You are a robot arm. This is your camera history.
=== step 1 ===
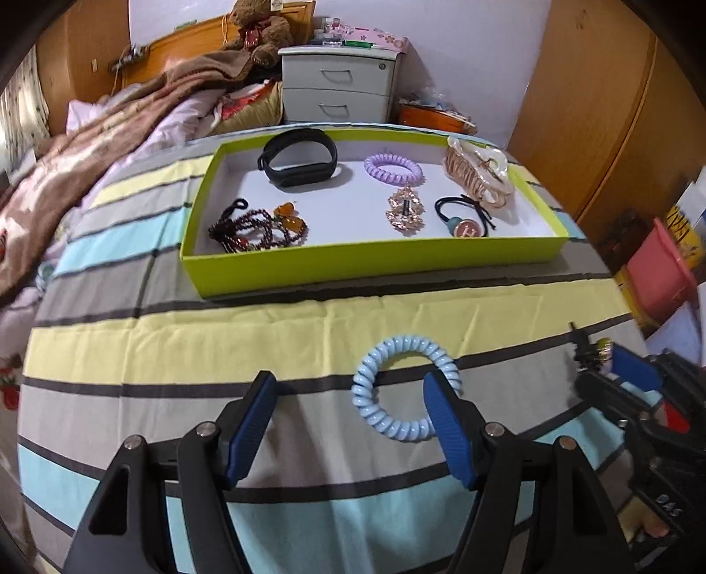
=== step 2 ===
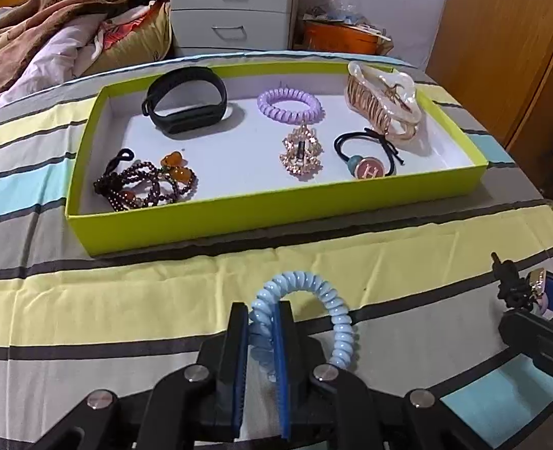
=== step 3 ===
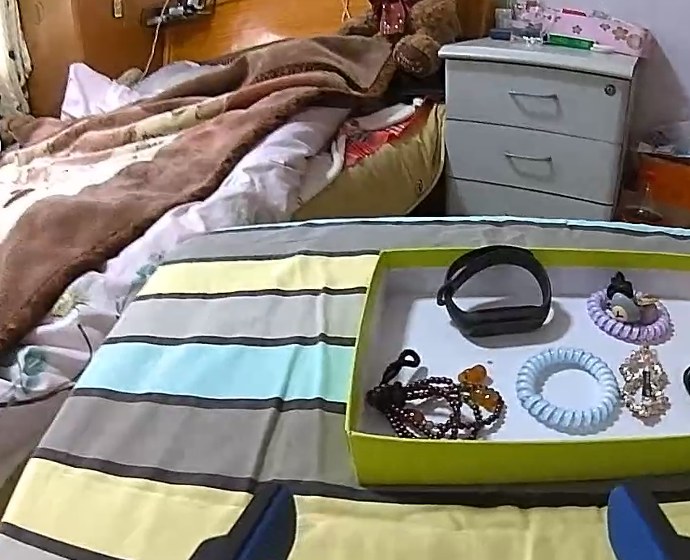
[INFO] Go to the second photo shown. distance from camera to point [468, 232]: 7.6 inches
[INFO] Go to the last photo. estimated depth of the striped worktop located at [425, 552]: 6.7 inches
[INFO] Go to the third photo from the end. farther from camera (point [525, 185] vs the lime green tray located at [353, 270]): point [525, 185]
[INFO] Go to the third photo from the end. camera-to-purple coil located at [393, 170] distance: 9.2 inches
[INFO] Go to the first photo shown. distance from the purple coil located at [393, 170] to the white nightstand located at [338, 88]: 30.7 inches
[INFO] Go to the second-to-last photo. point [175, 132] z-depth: 8.8 inches
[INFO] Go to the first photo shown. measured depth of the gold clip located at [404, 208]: 7.3 inches
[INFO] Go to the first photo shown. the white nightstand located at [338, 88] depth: 28.1 inches
